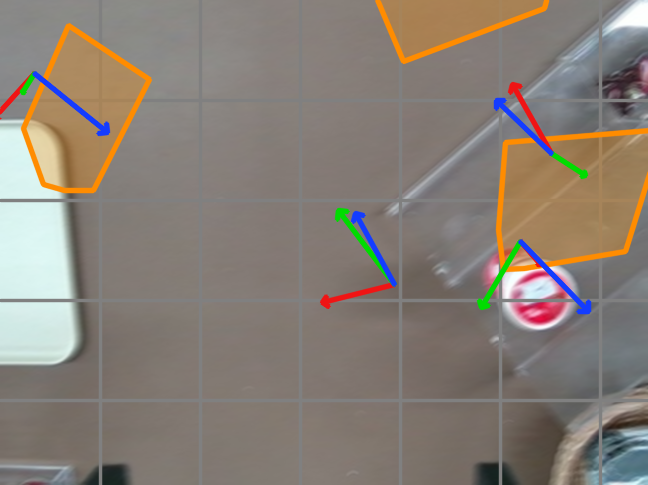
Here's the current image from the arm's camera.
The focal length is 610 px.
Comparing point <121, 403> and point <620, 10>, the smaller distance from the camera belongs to point <620, 10>.
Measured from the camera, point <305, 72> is 583 mm away.
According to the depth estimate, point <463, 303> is 611 mm from the camera.
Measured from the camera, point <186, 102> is 595 mm away.
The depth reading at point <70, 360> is 651 mm.
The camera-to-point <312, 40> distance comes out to 578 mm.
